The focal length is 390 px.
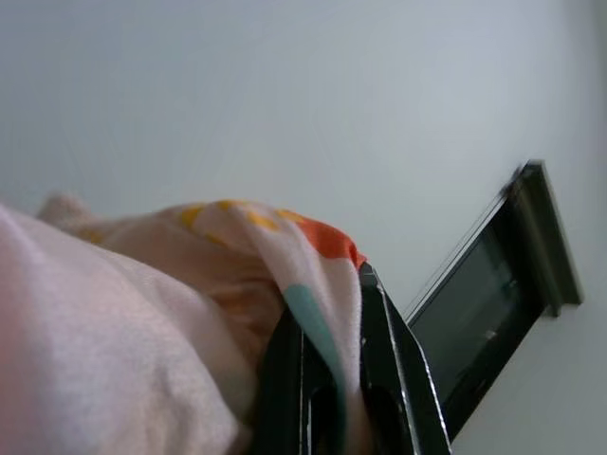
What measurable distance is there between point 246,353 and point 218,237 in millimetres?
37

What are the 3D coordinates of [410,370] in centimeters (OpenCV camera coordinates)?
(1.8, 2.7, 7.0)

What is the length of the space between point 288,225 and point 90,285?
45 mm

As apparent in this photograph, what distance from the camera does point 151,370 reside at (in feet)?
0.211

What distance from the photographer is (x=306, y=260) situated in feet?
0.273

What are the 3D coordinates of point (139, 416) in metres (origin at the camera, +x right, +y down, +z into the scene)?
(-0.027, 0.031, 0.061)

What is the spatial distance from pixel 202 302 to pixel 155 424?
0.102 feet

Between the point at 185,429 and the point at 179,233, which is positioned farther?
the point at 179,233

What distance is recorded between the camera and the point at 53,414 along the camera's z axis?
6.1cm

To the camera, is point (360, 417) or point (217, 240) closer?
point (360, 417)

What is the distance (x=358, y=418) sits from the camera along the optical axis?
0.216 ft

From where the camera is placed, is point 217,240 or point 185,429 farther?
point 217,240

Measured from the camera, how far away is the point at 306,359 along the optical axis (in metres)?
0.069

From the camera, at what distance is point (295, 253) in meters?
0.085

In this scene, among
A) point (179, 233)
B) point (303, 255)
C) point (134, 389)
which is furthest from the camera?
point (179, 233)

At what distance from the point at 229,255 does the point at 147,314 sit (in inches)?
1.33

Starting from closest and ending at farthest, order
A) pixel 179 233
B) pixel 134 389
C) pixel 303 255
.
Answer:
pixel 134 389 < pixel 303 255 < pixel 179 233

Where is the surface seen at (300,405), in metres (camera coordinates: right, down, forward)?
(-0.001, 0.030, 0.064)

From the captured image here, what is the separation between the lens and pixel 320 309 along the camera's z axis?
0.246 feet

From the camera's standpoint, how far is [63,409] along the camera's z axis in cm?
6.1

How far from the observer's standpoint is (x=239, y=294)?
9.8cm
